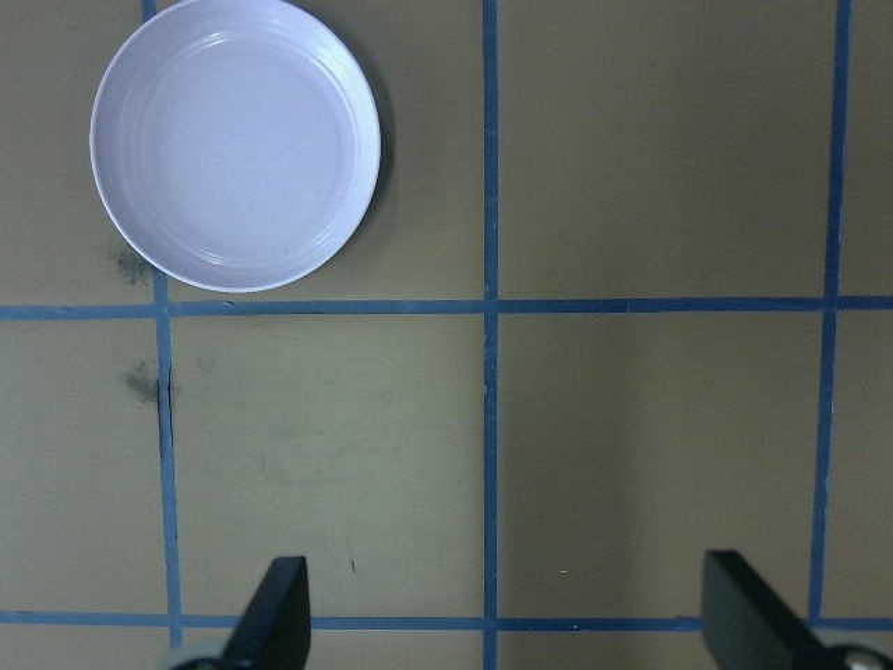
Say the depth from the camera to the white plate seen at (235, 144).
456 millimeters
